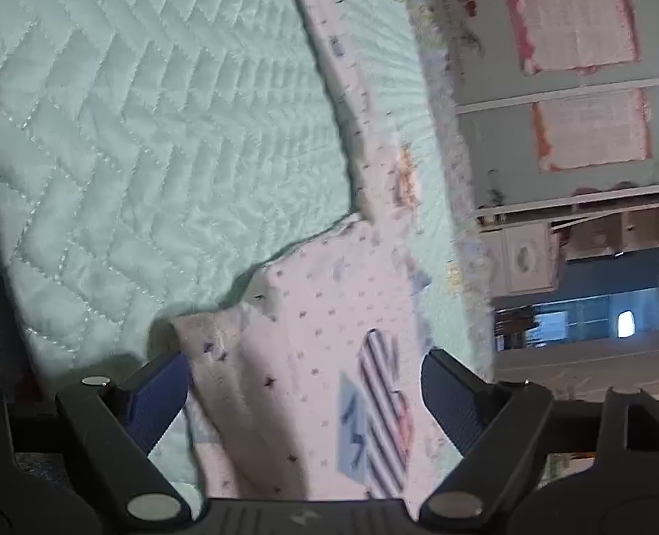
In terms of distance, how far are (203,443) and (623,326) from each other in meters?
3.78

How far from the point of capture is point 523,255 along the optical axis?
2578mm

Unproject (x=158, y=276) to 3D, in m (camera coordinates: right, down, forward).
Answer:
(-0.061, 0.003, 0.175)

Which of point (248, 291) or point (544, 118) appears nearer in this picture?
point (248, 291)

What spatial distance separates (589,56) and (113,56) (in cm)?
259.4

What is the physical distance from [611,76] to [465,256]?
5.408 feet

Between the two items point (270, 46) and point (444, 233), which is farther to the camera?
point (444, 233)

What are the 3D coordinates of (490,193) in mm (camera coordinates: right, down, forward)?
(841, -377, 2565)

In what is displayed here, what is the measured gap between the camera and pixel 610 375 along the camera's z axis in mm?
2818

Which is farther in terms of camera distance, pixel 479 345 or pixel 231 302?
pixel 479 345

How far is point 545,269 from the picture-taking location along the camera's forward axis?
2576 mm

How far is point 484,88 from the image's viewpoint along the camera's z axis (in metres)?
2.36

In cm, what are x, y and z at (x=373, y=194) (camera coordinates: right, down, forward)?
(4.0, -6.5, 45.5)

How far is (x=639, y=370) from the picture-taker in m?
2.76

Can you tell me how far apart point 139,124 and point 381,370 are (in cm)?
31.1

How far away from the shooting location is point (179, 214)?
0.19 metres

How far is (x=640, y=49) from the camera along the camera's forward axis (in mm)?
2041

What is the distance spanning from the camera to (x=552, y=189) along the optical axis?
246.6cm

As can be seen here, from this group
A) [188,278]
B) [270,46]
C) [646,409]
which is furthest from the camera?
[270,46]

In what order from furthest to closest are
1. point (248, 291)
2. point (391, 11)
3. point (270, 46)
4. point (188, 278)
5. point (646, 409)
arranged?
point (391, 11) → point (270, 46) → point (248, 291) → point (188, 278) → point (646, 409)

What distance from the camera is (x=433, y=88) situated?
1.15m

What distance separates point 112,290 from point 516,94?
2.54m

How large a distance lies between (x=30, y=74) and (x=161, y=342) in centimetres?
10.0
